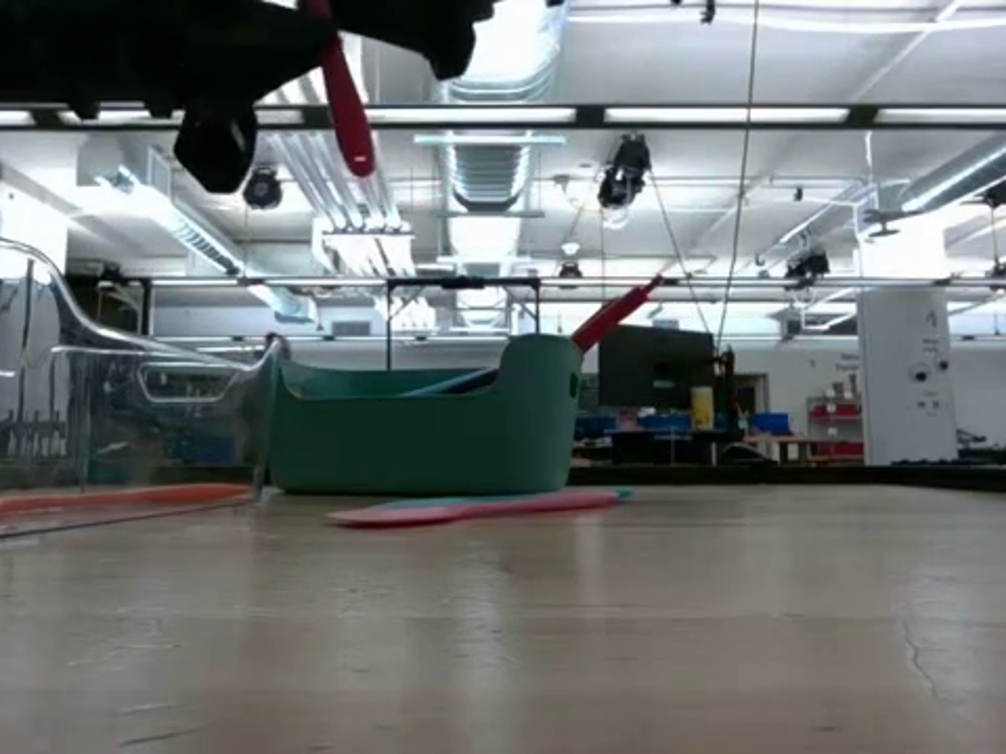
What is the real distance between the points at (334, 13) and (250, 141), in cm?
11.0
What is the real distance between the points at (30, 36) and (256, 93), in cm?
10.6
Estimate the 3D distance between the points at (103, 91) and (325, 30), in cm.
12.1
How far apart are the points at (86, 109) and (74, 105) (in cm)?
0.6
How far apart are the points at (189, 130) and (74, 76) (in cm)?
7.0
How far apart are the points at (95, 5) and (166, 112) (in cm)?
5.7
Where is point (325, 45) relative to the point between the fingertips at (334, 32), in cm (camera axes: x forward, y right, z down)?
0.0, -0.4, 0.7
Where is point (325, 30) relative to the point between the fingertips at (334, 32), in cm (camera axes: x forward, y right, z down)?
-0.8, -0.3, 0.3
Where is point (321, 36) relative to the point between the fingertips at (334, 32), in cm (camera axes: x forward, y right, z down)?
-0.7, -0.5, 0.5
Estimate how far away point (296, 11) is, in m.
0.35
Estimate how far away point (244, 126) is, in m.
0.45
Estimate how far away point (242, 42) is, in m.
0.34
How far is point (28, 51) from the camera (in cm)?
33.2
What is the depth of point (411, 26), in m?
0.38
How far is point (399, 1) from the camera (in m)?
0.38
